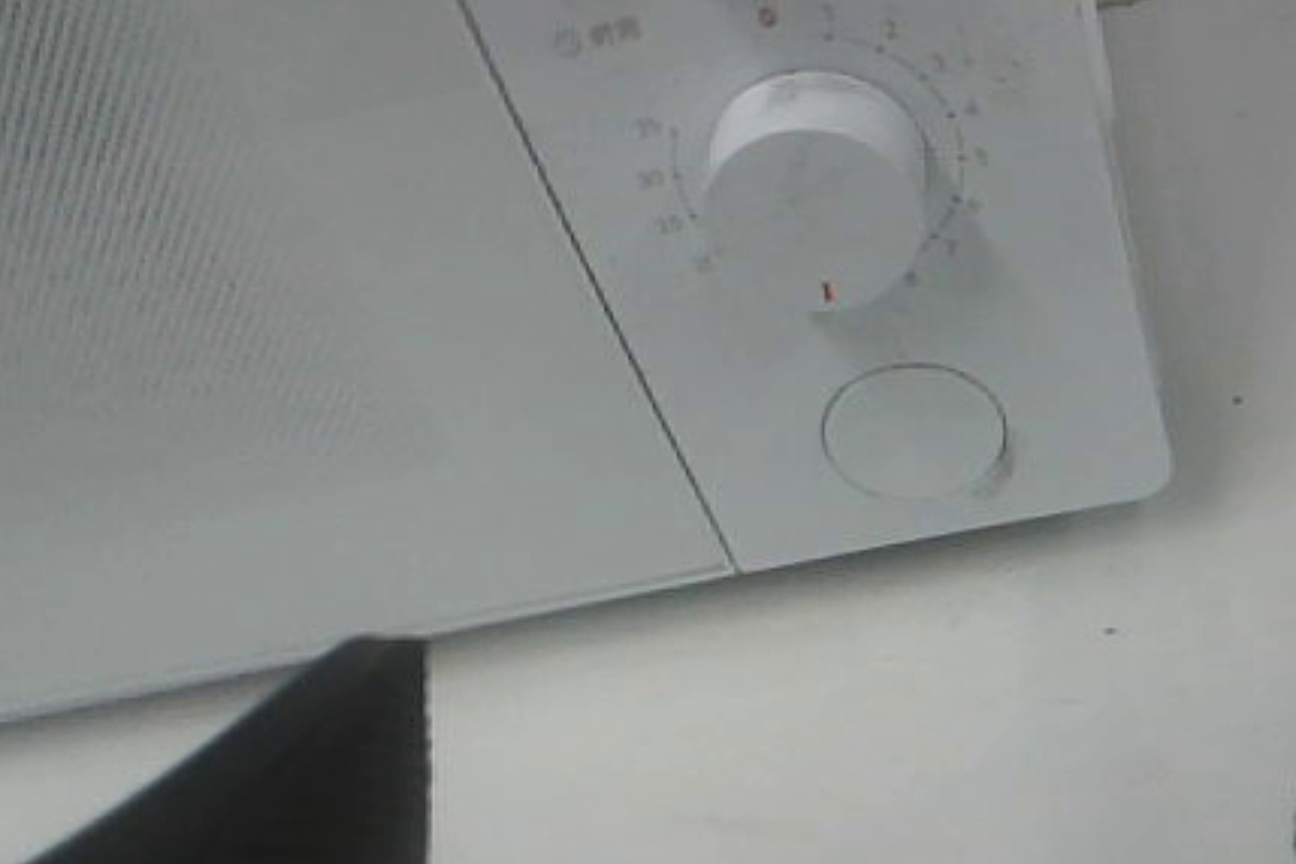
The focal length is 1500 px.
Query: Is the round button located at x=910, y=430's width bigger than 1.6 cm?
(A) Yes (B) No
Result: (A) Yes
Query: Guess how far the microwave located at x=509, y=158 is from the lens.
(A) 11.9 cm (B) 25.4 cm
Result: (B) 25.4 cm
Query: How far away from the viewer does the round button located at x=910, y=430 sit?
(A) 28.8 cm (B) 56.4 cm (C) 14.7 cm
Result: (A) 28.8 cm
